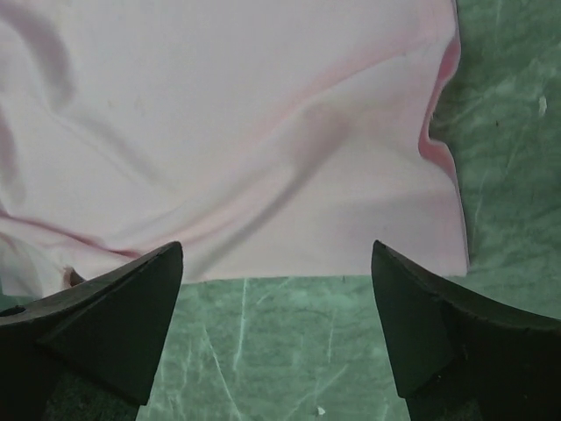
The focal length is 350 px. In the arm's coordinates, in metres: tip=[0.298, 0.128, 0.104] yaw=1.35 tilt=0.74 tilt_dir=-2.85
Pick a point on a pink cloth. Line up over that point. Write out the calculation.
Pink cloth: at (252, 132)
Where the gripper would land: (338, 205)
Gap right in the image ≈ -0.064 m
Gap up in the image ≈ 0.047 m
Image right, in the arm's axes = (cos(yaw), sin(yaw)) = (cos(1.35), sin(1.35)) = (0.219, 0.976)
Image up, in the arm's axes = (-sin(yaw), cos(yaw)) = (-0.976, 0.219)
Move = gap right * image right + gap up * image up = -0.064 * (0.219, 0.976) + 0.047 * (-0.976, 0.219) = (-0.060, -0.052) m
Goal = tip + move = (0.298, 0.128) + (-0.060, -0.052) = (0.238, 0.076) m
Length of the move = sqrt((-0.060)^2 + (-0.052)^2) = 0.079 m
Already lined up (within 0.02 m)? 0.079 >= 0.02, so no
